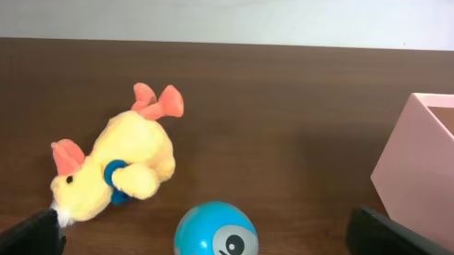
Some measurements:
With y pointing up, when moving the mouse from the yellow plush duck at column 115, row 168 to the blue ball at column 216, row 242, is the vertical offset positive or negative?
Answer: Negative
In a frame centered on the yellow plush duck at column 115, row 168 with image x pointing right, is the x coordinate of the blue ball at column 216, row 242 negative or positive?
Answer: Positive
To line the blue ball at column 216, row 242 up horizontally with the yellow plush duck at column 115, row 168 in the image, which way should it slide, left or right?
Answer: Left
